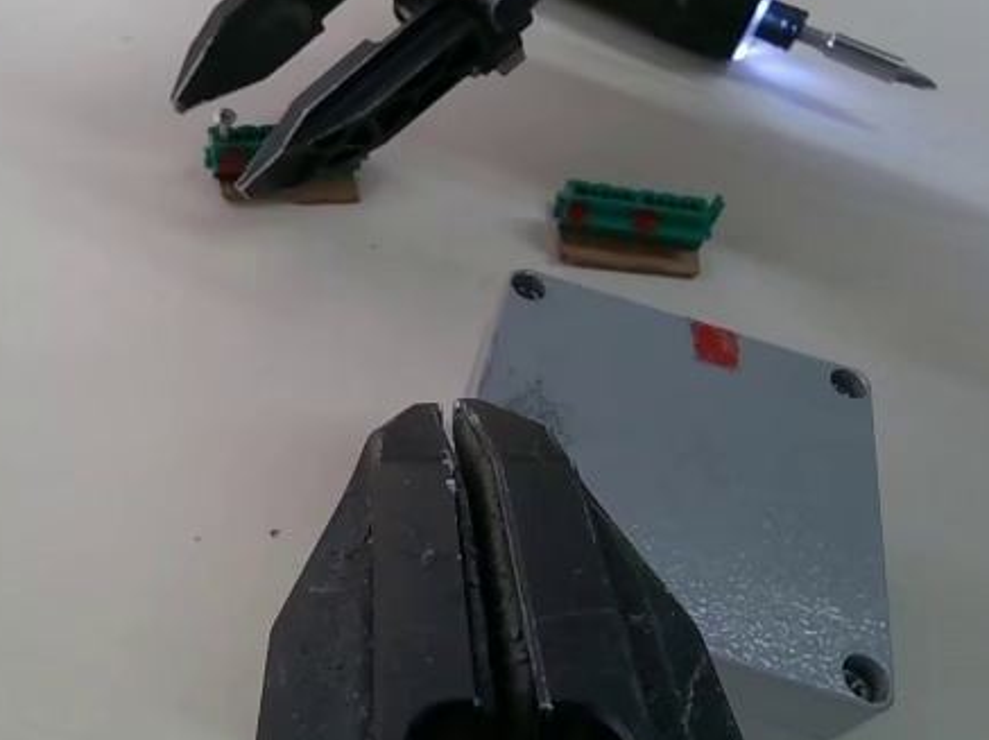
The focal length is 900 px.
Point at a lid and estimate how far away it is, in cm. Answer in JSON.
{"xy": [707, 431], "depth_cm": 16.7}
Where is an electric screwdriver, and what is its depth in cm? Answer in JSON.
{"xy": [716, 1], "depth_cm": 31.9}
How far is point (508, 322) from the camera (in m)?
0.177
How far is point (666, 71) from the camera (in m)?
0.334
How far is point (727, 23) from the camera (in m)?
0.322
